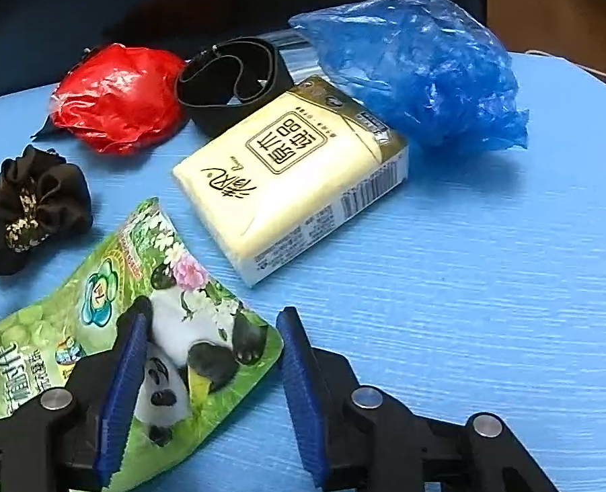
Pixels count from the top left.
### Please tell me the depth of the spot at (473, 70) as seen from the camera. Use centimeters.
about 11.7 centimeters

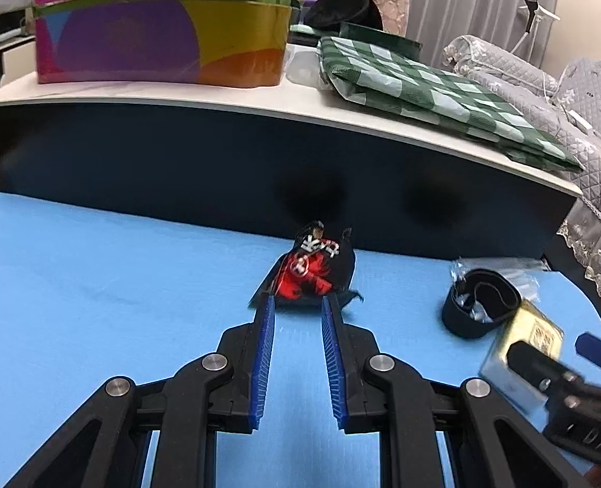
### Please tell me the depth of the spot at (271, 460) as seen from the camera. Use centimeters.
about 12.8 centimeters

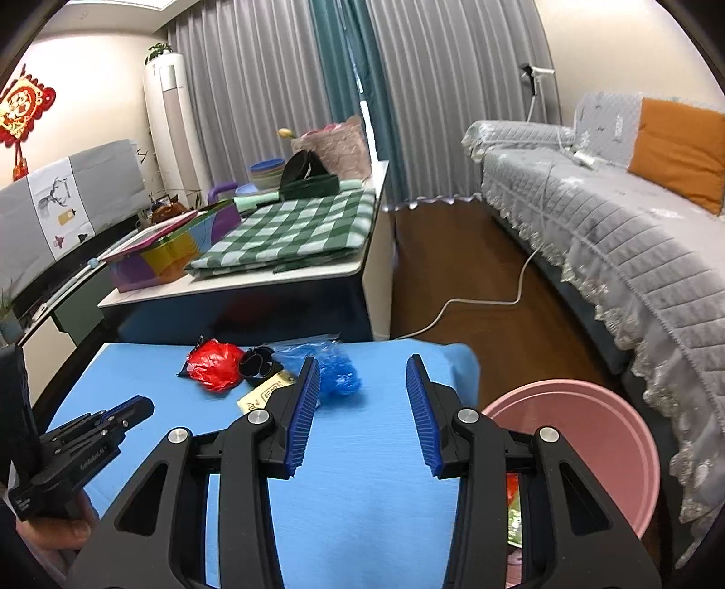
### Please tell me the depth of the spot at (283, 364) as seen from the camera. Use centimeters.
about 25.6 centimeters

